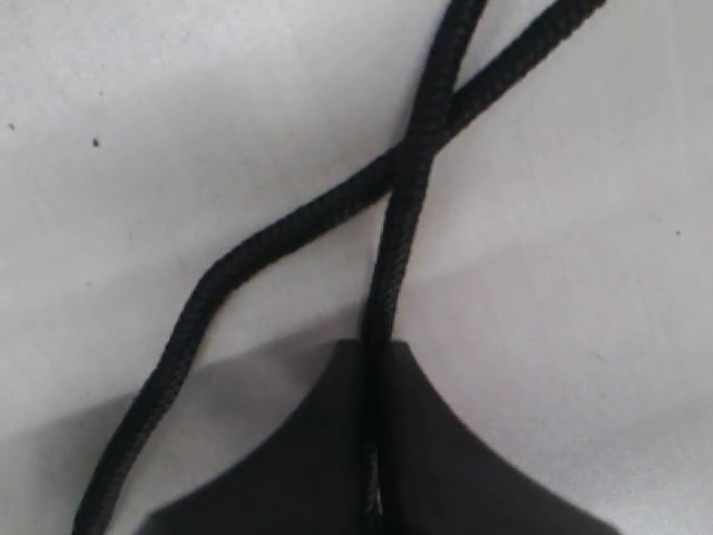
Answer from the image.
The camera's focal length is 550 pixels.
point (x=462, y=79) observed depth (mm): 101
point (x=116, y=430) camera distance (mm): 108
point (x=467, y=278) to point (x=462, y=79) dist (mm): 38
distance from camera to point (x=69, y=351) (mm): 105
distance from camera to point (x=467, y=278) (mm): 111
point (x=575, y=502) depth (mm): 130
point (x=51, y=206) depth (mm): 97
